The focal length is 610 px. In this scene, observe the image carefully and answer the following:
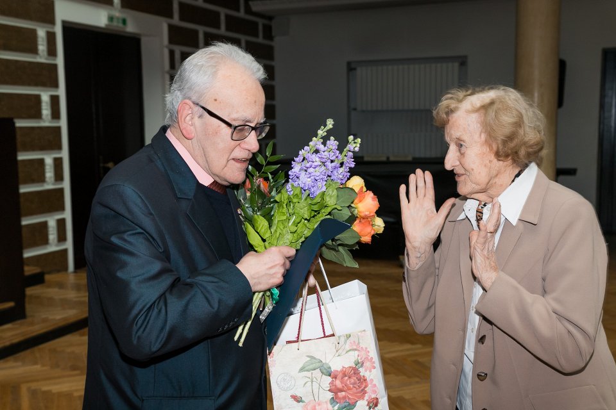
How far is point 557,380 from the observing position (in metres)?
1.58

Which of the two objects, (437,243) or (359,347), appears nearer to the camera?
(359,347)

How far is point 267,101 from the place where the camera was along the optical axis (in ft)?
35.3

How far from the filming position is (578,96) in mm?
9031

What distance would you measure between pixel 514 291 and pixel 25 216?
5.46 meters

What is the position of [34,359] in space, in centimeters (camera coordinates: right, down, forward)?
(-180, 102, 404)

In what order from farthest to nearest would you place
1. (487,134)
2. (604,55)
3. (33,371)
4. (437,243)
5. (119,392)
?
(604,55), (437,243), (33,371), (487,134), (119,392)

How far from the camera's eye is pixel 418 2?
955 centimetres

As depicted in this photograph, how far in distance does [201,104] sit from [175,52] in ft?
23.1

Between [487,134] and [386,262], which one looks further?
[386,262]

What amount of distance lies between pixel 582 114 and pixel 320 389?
8.65 meters

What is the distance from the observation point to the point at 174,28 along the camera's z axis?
8.08 meters

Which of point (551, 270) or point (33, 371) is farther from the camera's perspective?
point (33, 371)

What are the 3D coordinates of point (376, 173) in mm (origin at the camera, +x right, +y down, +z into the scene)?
(780, -352, 6938)

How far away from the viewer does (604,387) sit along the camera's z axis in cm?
158

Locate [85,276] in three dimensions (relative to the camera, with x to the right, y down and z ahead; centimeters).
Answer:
(-230, 74, 634)

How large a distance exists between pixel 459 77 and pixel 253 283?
29.6ft

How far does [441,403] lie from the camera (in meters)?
1.76

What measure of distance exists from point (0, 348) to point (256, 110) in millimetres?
3361

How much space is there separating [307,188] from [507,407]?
785 millimetres

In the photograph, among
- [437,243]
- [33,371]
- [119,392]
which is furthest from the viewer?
[437,243]

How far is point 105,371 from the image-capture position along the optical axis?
1443mm

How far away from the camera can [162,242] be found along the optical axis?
4.39 feet
